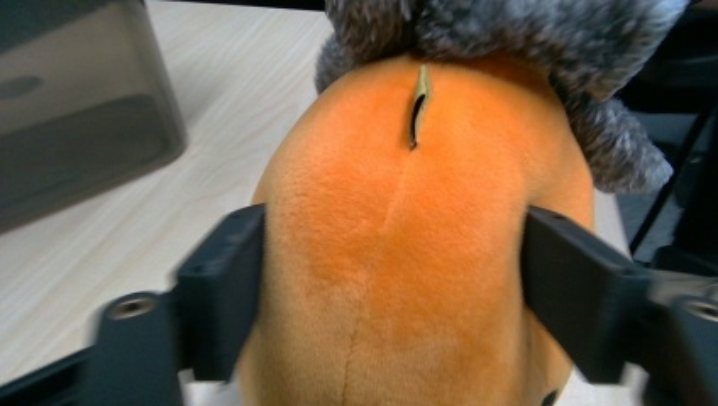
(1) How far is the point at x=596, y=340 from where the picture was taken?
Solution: About 6.8 cm
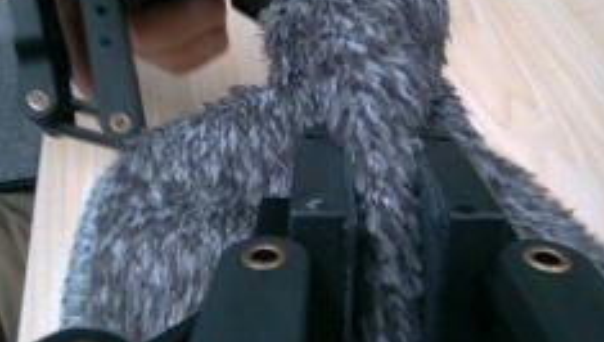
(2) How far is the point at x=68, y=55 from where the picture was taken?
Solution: About 16.1 cm
